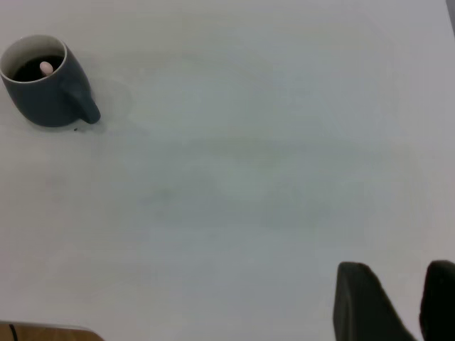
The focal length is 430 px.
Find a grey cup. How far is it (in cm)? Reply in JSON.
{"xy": [44, 89], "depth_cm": 49.9}
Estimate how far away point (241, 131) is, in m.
0.57
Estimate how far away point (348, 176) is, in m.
0.54
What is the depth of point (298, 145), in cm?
55.7
